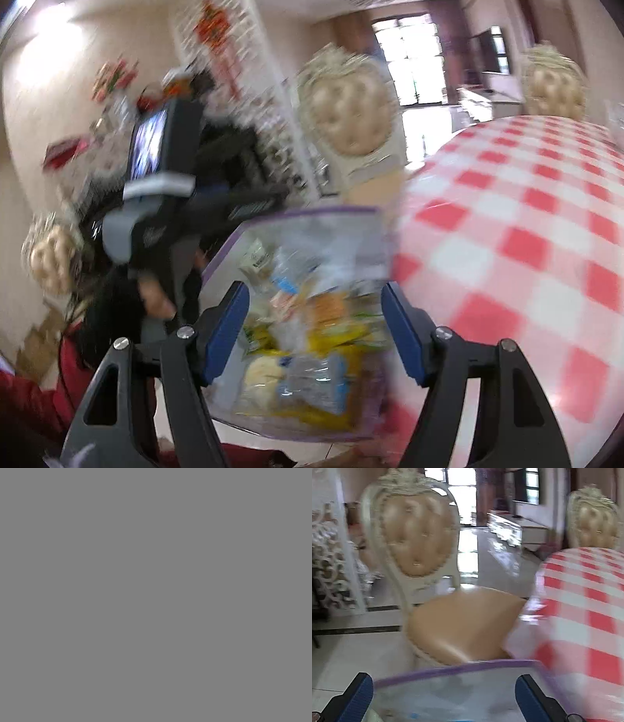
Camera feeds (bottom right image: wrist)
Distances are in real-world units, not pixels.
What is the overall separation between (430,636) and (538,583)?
0.432 m

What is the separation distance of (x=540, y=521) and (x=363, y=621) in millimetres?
2983

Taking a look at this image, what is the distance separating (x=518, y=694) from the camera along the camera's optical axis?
106mm

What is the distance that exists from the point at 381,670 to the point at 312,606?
103.2cm

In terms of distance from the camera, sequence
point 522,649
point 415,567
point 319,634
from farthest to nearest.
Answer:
1. point 319,634
2. point 415,567
3. point 522,649

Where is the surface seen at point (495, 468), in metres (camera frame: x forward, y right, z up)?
(4.359, 0.741, 3.091)

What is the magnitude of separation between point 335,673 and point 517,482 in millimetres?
4274

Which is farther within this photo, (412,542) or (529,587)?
(529,587)

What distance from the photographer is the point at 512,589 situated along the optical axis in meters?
2.176

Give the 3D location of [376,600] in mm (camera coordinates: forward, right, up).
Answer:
(1825, -859, -41)

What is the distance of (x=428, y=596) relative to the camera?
1003 mm

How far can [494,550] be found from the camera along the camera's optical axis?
3.463m

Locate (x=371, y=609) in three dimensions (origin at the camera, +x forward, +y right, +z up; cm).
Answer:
(171.2, -86.0, -11.4)

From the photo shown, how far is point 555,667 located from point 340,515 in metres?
1.645

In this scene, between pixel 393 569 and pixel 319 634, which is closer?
pixel 393 569

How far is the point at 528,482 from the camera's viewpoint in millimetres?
3249

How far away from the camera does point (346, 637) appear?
135.2 centimetres

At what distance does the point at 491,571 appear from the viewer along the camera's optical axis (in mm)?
2623

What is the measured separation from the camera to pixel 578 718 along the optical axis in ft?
0.224

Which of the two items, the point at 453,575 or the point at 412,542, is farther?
the point at 453,575

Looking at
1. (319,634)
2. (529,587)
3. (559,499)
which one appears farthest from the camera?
(559,499)

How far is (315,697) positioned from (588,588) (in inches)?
53.94

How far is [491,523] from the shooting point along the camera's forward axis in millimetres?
4300
